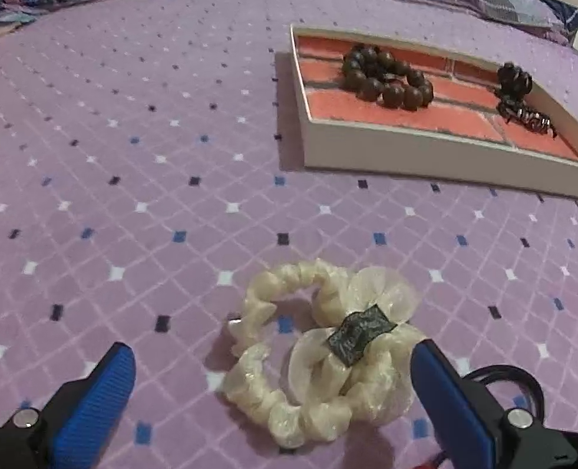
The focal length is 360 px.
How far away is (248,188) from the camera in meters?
0.22

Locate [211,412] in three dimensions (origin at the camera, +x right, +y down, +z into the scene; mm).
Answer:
(-29, 67, 124)

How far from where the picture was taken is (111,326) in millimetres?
144

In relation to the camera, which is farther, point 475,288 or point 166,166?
point 166,166

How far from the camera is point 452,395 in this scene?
3.22 inches

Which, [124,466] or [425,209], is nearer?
[124,466]

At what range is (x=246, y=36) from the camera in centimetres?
43.9

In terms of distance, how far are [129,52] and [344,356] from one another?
1.513 feet

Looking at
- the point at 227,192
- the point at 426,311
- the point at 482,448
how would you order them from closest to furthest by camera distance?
1. the point at 482,448
2. the point at 426,311
3. the point at 227,192

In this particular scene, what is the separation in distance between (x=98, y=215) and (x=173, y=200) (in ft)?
0.15

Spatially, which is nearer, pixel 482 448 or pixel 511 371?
pixel 482 448

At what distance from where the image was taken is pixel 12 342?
0.418 ft

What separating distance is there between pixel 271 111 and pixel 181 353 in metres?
0.21

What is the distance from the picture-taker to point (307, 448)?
0.384ft

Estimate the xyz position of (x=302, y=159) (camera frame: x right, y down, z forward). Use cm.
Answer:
(0.9, -5.1, 24.4)

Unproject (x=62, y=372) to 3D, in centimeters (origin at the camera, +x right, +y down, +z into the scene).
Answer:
(-9.5, 5.9, 12.4)

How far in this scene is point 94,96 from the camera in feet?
1.01

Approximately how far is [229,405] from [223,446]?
1.7 centimetres

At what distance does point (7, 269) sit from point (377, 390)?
19.3 centimetres

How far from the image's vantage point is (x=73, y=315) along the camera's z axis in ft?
0.47

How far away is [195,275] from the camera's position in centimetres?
16.9

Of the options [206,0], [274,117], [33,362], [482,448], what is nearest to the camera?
[482,448]

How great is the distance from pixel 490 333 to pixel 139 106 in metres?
0.32
